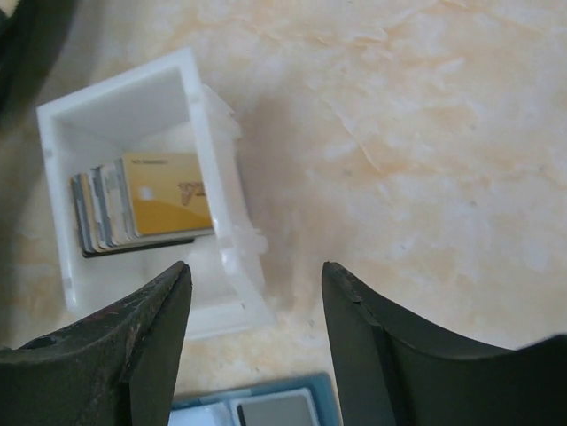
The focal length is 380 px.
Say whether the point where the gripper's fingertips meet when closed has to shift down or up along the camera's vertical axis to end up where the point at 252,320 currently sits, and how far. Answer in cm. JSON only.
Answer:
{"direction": "down", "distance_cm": 5.1}

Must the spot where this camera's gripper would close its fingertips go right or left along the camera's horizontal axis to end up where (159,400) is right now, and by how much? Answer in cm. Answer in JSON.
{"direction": "left", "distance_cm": 2.4}

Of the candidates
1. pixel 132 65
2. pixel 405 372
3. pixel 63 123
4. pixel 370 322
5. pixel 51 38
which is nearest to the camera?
pixel 405 372

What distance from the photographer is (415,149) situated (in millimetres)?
273

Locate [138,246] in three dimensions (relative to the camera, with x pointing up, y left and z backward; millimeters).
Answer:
(-23, 99, -257)

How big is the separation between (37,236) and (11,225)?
0.03m

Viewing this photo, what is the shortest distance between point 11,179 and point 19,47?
4.71 inches

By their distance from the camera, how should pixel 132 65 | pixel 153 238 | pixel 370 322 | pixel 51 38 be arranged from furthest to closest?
pixel 51 38 → pixel 132 65 → pixel 153 238 → pixel 370 322

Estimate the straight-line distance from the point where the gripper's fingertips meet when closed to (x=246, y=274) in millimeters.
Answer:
81

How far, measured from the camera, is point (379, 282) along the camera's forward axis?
271 mm

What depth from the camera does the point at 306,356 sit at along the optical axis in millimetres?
278

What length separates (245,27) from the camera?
0.31 meters

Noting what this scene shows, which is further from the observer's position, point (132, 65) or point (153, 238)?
point (132, 65)

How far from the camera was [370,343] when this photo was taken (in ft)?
0.28

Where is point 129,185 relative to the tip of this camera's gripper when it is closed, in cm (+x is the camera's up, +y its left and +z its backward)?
(3.9, 8.6, -8.6)

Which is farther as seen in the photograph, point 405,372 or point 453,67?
point 453,67

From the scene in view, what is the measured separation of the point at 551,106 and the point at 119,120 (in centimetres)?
29.9

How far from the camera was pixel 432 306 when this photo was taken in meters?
0.26

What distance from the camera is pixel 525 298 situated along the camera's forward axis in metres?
0.25

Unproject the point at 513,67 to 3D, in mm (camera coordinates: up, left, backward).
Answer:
(98, -155, -263)

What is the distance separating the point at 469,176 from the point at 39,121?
0.30 metres

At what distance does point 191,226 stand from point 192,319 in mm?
62

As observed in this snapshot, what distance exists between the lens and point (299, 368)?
0.915ft

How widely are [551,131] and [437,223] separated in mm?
93

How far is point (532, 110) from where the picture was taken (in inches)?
10.19

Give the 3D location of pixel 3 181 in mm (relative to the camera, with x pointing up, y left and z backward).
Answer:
(30, 268, -353)
